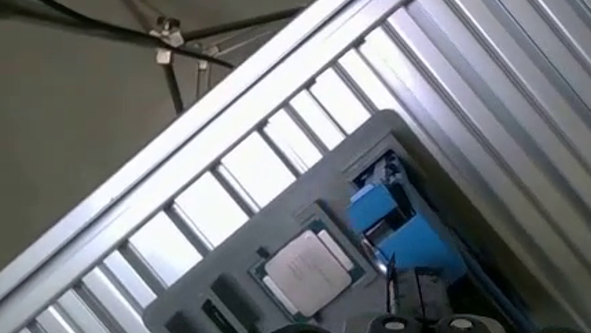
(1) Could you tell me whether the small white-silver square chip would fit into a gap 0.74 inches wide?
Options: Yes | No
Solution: No
